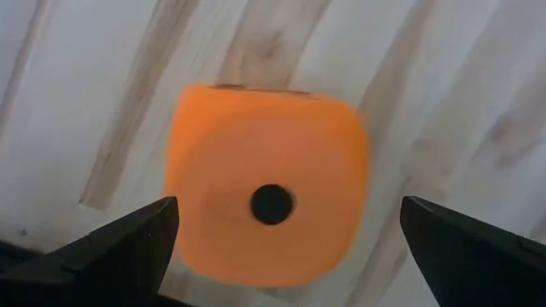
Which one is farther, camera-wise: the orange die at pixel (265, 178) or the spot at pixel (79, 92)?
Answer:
the spot at pixel (79, 92)
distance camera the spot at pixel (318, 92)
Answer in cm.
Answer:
The depth is 19.1 centimetres.
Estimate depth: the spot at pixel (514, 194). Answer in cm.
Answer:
22.9 centimetres, roughly.
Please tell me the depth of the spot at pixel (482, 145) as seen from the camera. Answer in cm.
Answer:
It's 21.4 centimetres away.
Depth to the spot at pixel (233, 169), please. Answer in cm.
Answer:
11.5 centimetres, roughly.
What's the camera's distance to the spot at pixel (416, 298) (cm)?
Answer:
The spot at pixel (416, 298) sits about 24.6 centimetres away.
